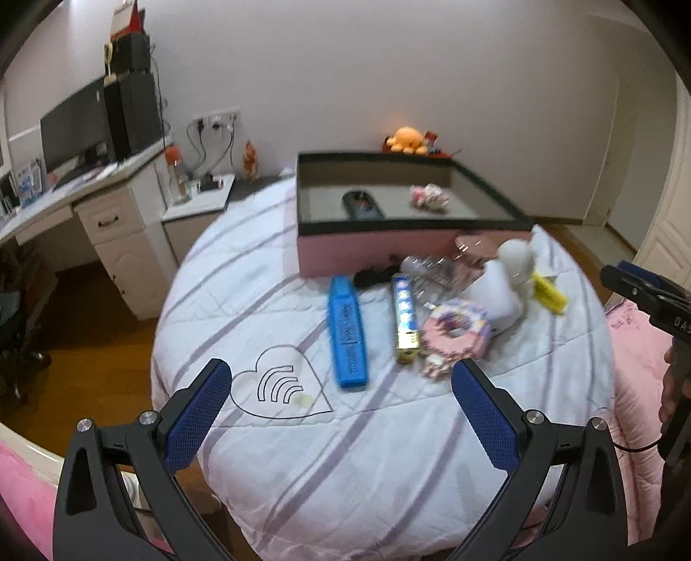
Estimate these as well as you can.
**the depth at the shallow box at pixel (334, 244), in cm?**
Around 23.7 centimetres.

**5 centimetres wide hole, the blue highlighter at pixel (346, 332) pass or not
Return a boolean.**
True

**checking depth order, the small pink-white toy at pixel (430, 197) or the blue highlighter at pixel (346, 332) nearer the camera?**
The blue highlighter.

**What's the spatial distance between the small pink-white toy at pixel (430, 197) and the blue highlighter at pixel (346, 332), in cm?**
Around 25.2 centimetres.

